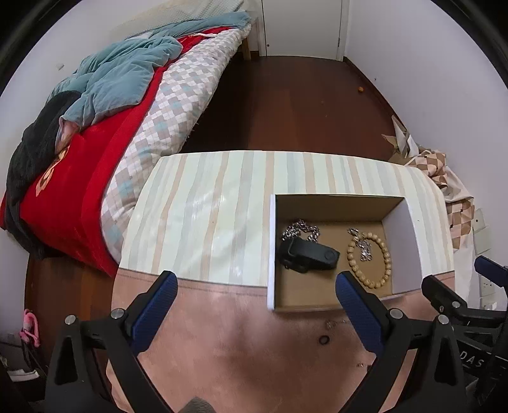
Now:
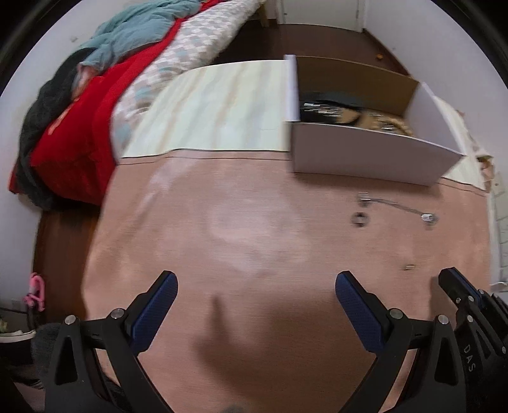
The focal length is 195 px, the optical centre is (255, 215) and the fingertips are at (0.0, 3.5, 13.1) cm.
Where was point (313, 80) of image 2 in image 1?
[292, 209]
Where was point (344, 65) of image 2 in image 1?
[322, 198]
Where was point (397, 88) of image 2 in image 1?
[376, 205]
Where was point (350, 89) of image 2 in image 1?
[330, 212]
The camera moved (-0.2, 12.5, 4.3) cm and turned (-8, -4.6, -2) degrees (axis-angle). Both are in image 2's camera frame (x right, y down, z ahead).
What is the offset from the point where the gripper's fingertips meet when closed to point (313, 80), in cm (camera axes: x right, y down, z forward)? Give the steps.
In image 1: (292, 209)
Lens distortion: too large to triangulate
Depth: about 18.4 cm
Right of the camera: about 6.9 cm
Down from the camera: about -16.0 cm
From the fingertips = (right, down, depth) - fingertips = (6.9, -16.0, 18.4) - (0.0, 3.5, 13.1) = (6.9, -19.5, 5.3) cm
Between the fingers? no
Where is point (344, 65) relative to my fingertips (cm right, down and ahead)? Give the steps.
In image 1: (322, 198)
Lens distortion: too large to triangulate
Depth: about 15.3 cm
Right of the camera: about 10.1 cm
Down from the camera: about -16.9 cm
From the fingertips = (right, down, depth) - fingertips = (10.1, -16.9, 15.3) - (0.0, 3.5, 13.1) = (10.1, -20.4, 2.2) cm
Between the fingers? no
